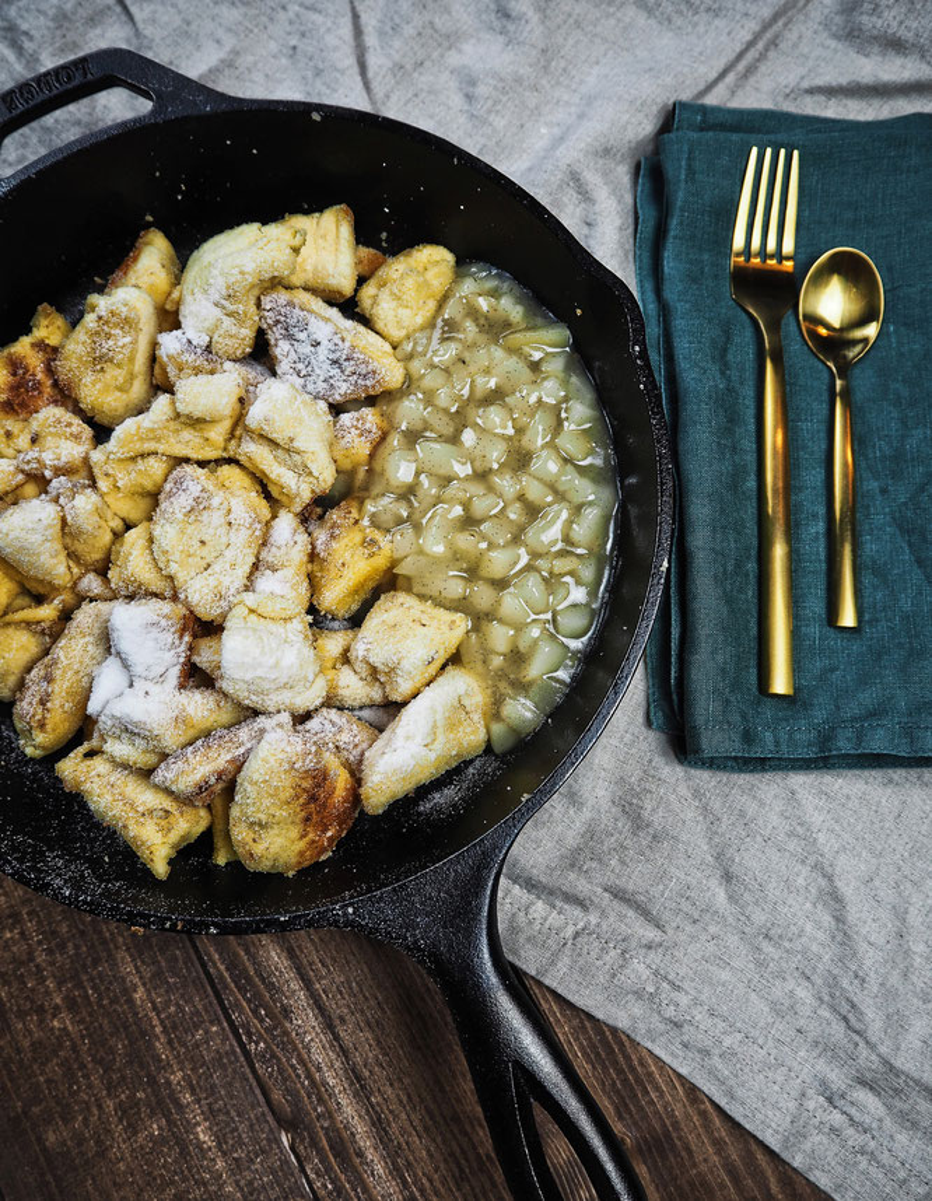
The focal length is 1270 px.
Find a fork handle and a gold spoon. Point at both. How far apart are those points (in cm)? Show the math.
Fork handle: at (775, 525), depth ≈ 47.3 cm
Gold spoon: at (838, 347), depth ≈ 49.0 cm
Difference across the image ≈ 7.5 cm
Depth difference = 49.0 - 47.3 = 1.7 cm
Distance = sqrt(difference across the image^2 + depth difference^2) = sqrt(7.5^2 + 1.7^2) = 7.7 cm
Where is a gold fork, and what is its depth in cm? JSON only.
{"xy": [774, 440], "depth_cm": 48.1}
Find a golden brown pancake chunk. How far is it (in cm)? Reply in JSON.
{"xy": [63, 682], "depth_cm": 44.4}
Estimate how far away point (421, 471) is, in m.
0.470
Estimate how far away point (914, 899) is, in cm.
47.7
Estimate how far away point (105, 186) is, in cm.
48.6
